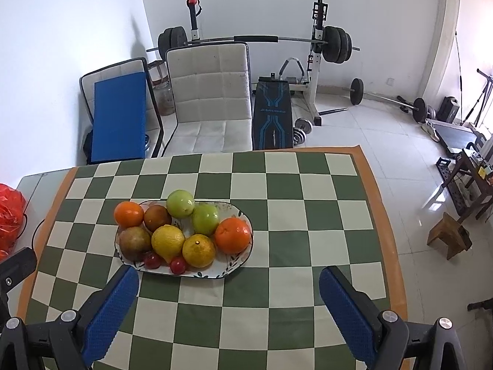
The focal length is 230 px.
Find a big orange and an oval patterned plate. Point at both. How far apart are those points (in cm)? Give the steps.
Big orange: at (232, 233), depth ≈ 37.6 cm
Oval patterned plate: at (224, 264), depth ≈ 39.1 cm
Gap across the image ≈ 6.0 cm
Depth gap = 39.1 − 37.6 = 1.5 cm
Total distance = √(gap across the image² + depth gap²) = √(6.0² + 1.5²) = 6.2 cm
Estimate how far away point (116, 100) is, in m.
0.925
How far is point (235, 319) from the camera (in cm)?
34.6
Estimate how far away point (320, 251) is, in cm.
40.0
